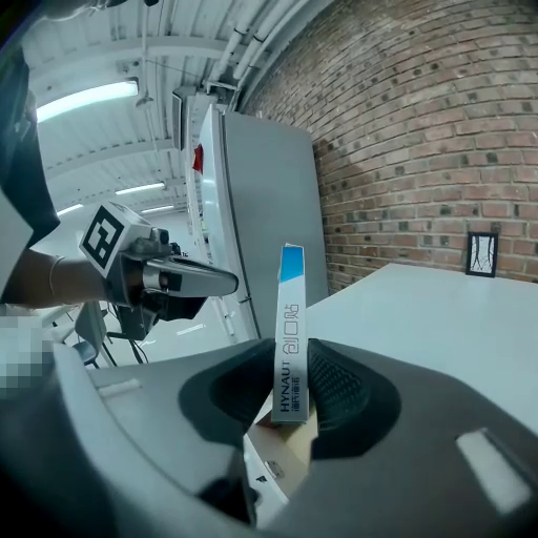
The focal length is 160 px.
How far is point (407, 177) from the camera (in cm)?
52.2
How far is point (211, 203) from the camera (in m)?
0.653
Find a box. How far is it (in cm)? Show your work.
Pixel: (291, 337)
Opposite edges: (275, 334), (306, 334)
Size in the image = 306 - 275 = 31 px
True size ~ 2.1 cm
Distance from the camera = focal length * true size / size in the image = 160 * 2.1 / 31 = 10.8 cm
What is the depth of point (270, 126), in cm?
62.7
